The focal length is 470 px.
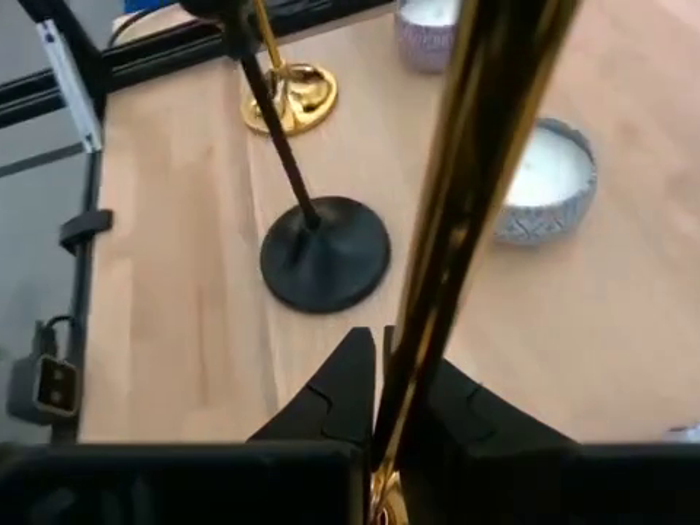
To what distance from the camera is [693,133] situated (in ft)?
1.412

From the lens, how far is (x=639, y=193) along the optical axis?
0.408m

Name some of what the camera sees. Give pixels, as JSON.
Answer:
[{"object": "slim shiny gold stem", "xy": [465, 204]}]

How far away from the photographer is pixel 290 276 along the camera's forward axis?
23.3 cm

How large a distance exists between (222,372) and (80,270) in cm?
20.7

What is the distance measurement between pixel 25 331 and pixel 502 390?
1.694 meters

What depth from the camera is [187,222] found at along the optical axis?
47.6cm

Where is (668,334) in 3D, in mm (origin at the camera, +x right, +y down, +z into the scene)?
(131, 30, 199)

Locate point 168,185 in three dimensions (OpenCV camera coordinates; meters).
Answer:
(-0.200, -0.084, 0.509)

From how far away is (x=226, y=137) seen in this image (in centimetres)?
53.4

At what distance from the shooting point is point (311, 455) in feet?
0.110

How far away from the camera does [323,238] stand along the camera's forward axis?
23.0 centimetres

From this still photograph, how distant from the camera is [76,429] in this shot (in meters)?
0.377

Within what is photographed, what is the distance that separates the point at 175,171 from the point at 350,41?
10.67 inches

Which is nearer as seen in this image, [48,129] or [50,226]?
[50,226]

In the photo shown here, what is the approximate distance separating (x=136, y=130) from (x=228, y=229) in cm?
22.2

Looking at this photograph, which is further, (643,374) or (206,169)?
(206,169)

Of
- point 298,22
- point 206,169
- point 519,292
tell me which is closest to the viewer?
point 519,292
